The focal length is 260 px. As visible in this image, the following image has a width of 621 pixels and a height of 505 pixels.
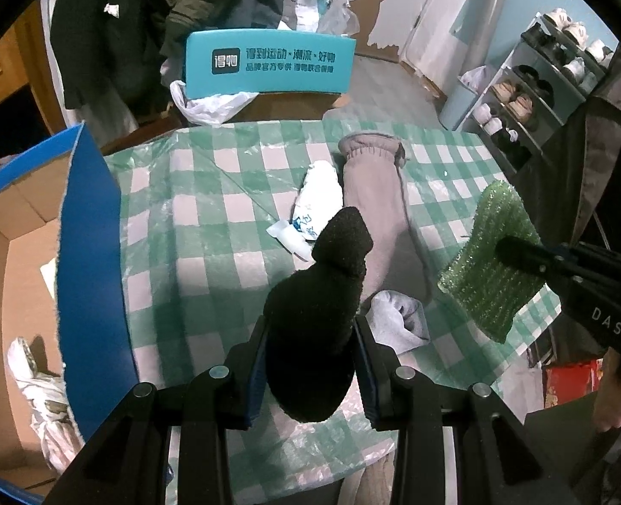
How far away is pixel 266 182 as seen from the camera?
11.34 inches

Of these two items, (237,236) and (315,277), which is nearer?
(315,277)

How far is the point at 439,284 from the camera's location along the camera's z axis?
160 mm

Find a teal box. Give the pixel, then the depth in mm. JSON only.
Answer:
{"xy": [269, 65], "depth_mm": 402}

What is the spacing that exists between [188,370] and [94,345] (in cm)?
8.2

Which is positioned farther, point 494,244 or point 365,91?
point 365,91

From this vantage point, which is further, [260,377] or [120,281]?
[120,281]

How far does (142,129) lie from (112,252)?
1.901 ft

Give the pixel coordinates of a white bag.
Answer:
(42, 386)

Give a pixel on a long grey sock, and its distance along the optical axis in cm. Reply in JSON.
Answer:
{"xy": [380, 206], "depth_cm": 26.1}

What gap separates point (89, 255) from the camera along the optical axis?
0.145 meters

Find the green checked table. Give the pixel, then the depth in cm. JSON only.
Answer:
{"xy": [209, 240], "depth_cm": 23.4}

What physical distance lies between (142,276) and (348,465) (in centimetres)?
25.0

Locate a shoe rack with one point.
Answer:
(538,82)

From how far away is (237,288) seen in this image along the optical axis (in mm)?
226

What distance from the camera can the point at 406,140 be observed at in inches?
14.64

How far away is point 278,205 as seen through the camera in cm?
28.2

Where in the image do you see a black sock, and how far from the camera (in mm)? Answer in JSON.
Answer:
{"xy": [325, 304], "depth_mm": 97}

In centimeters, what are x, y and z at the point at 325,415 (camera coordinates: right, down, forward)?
(0.7, 7.3, 10.1)

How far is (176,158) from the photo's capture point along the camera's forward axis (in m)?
0.255

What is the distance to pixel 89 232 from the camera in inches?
5.91

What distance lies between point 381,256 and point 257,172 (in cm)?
16.8

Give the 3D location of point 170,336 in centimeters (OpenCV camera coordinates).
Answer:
(-11.8, 7.0, 18.9)
